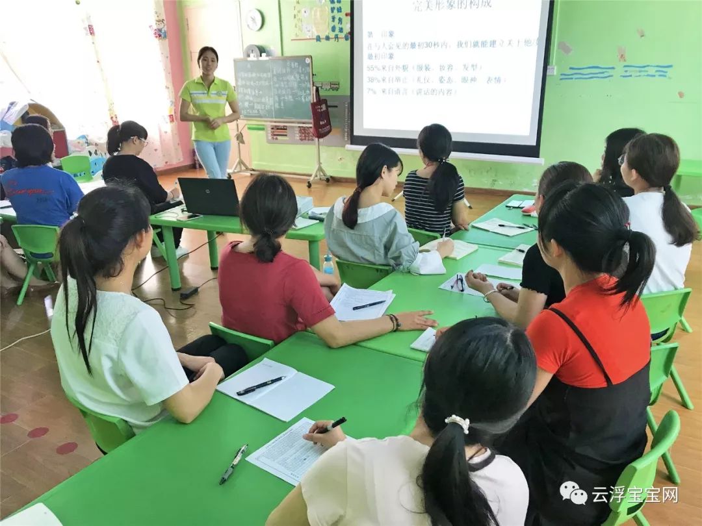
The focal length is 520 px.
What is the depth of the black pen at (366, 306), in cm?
190.5
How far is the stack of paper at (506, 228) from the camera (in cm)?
282.8
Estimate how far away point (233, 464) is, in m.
1.130
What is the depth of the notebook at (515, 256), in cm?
235.9
